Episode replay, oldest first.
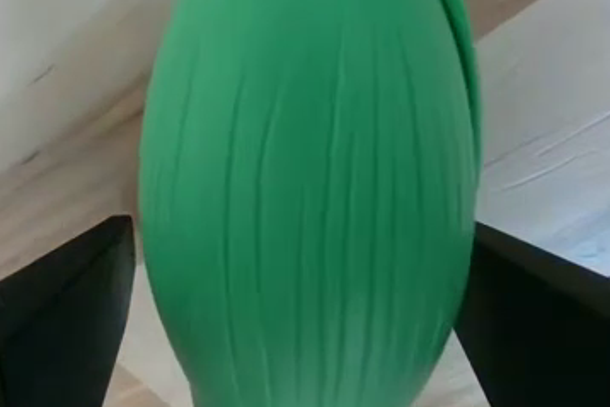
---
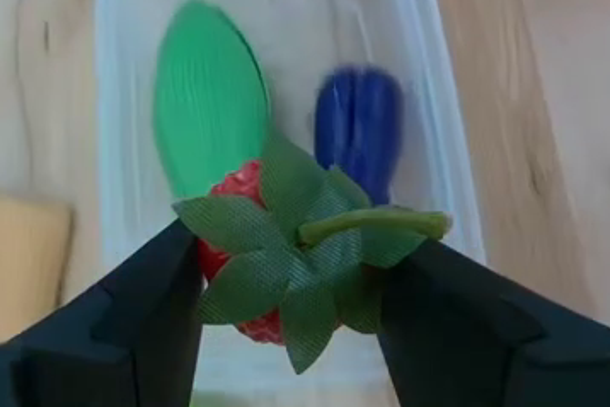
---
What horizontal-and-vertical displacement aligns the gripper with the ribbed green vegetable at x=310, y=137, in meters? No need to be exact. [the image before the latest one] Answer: 0.00 m right, then 0.03 m up.
